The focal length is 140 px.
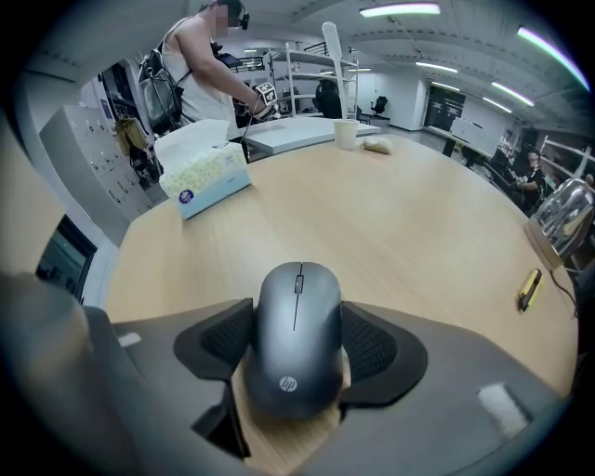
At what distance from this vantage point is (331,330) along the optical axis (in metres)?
0.075

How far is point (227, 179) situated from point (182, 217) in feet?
0.307

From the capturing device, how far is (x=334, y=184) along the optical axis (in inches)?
8.81

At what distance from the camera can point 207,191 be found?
19.2cm

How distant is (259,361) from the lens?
2.53 inches

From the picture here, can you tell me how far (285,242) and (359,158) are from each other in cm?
28.1

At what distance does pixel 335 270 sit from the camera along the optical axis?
5.00 inches

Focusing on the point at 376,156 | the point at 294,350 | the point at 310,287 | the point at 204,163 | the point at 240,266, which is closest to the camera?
the point at 294,350

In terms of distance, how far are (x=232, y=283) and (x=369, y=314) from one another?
0.118m

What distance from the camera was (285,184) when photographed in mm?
236

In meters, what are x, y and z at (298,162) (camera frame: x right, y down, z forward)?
(0.004, -0.158, 0.297)

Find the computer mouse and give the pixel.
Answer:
(298, 350)

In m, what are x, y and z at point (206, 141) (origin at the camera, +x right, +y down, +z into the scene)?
(-0.140, -0.140, 0.173)

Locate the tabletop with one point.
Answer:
(391, 215)

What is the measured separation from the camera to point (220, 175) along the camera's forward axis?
0.193 metres

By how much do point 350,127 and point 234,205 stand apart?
328 millimetres

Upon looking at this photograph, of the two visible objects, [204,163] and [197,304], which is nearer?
[197,304]

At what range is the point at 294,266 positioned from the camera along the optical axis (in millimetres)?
104

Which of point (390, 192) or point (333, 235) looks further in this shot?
point (390, 192)
